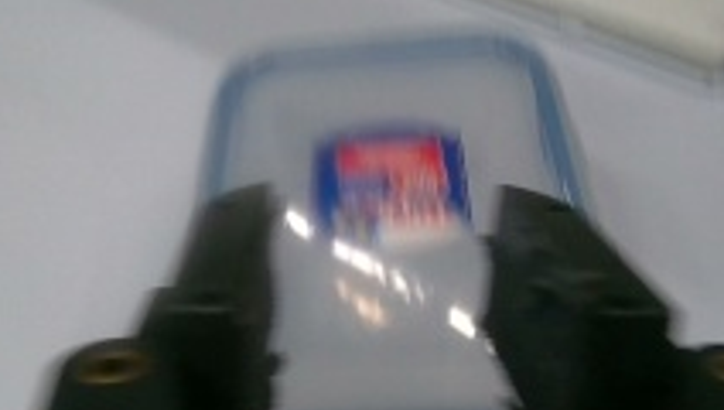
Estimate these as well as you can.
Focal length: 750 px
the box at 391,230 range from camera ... 0.169 metres
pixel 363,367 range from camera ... 0.148 metres
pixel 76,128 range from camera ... 0.279 metres
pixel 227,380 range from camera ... 0.075 metres
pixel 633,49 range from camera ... 0.275 metres
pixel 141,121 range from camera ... 0.278 metres
